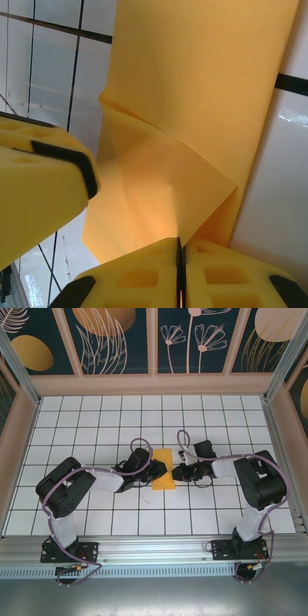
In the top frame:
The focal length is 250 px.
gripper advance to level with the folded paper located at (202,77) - 23mm.
